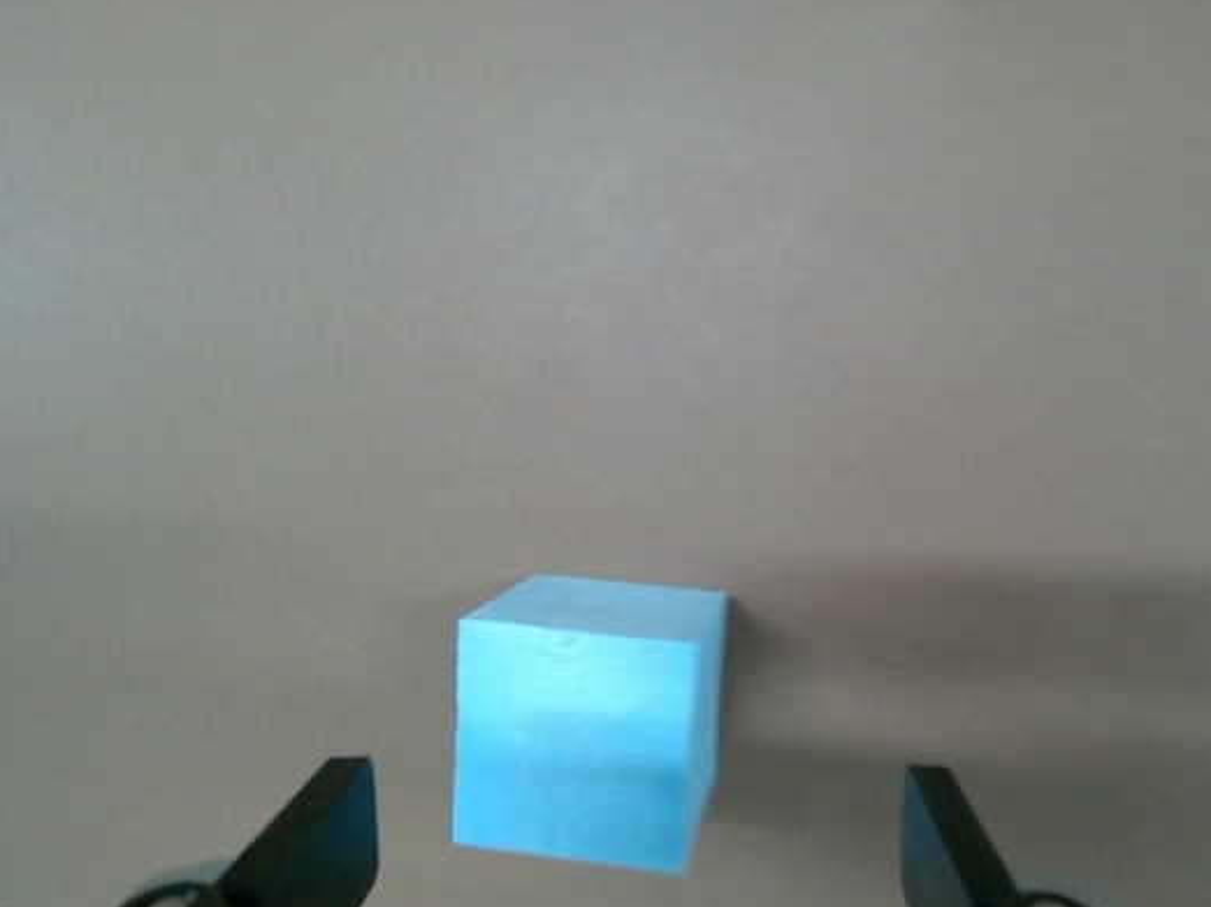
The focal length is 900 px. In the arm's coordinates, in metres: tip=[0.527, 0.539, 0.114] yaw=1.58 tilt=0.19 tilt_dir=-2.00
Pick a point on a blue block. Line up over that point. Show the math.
Blue block: at (590, 678)
Spot straight below the gripper: (685, 716)
Gap right in the image: about -0.021 m
Gap up in the image: about 0.008 m
Image right, in the arm's axes = (cos(yaw), sin(yaw)) = (cos(1.58), sin(1.58)) = (-0.009, 1.000)
Image up, in the arm's axes = (-sin(yaw), cos(yaw)) = (-1.000, -0.009)
Move = gap right * image right + gap up * image up = -0.021 * (-0.009, 1.000) + 0.008 * (-1.000, -0.009) = (-0.008, -0.021) m
Goal = tip + move = (0.527, 0.539) + (-0.008, -0.021) = (0.519, 0.518) m
Length of the move = sqrt((-0.008)^2 + (-0.021)^2) = 0.022 m
Lined up before the move (within 0.02 m)? 0.022 >= 0.02, so no
